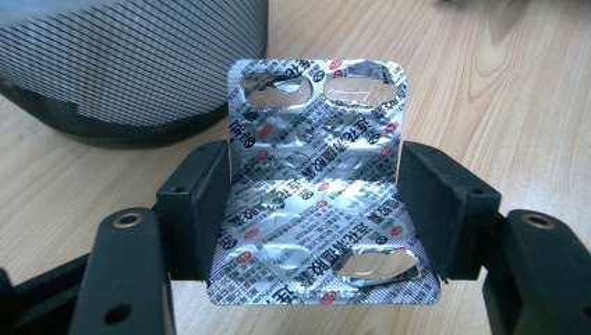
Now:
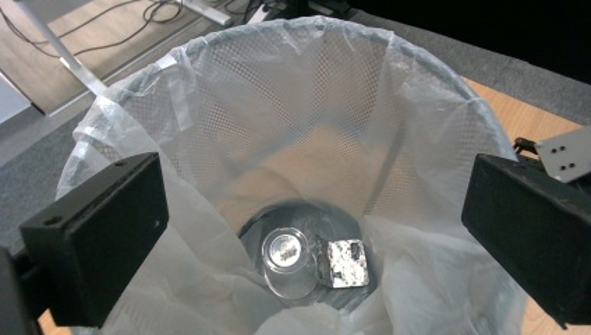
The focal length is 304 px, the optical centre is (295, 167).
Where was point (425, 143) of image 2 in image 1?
out of view
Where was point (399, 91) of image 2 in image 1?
out of view
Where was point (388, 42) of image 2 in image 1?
out of view
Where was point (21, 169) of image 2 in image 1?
out of view
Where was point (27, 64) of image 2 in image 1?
out of view
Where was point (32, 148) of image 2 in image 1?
out of view
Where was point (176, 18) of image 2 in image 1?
out of view
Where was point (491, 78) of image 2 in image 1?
out of view
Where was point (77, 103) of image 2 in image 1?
out of view
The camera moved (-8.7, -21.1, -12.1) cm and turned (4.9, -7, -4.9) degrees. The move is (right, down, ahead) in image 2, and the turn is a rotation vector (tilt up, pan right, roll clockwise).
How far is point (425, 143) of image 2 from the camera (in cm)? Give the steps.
In image 1: out of view, so can't triangulate
Depth: about 19.5 cm
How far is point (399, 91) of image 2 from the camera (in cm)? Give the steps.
In image 1: out of view, so can't triangulate
Depth: about 20.0 cm
